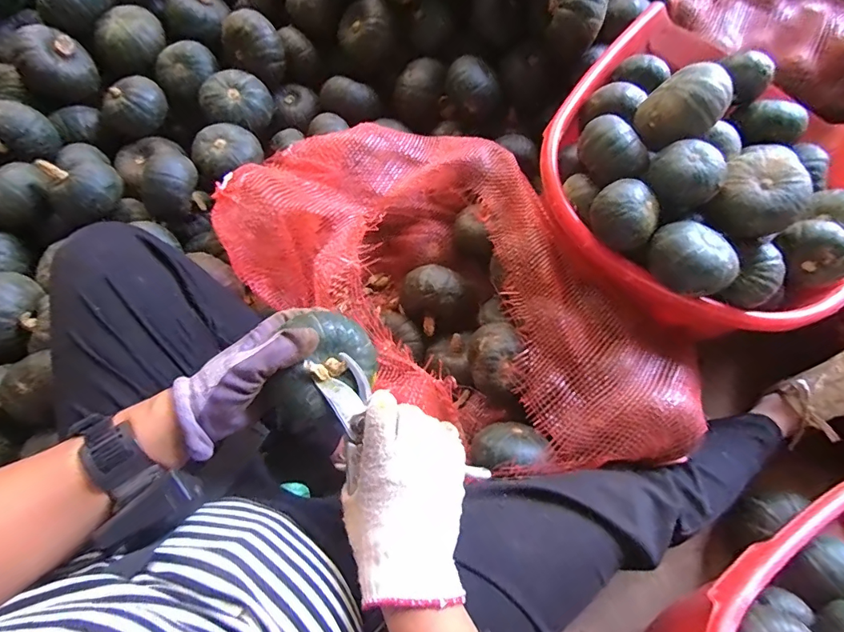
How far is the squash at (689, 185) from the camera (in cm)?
53.6
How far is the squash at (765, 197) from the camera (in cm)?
53.5
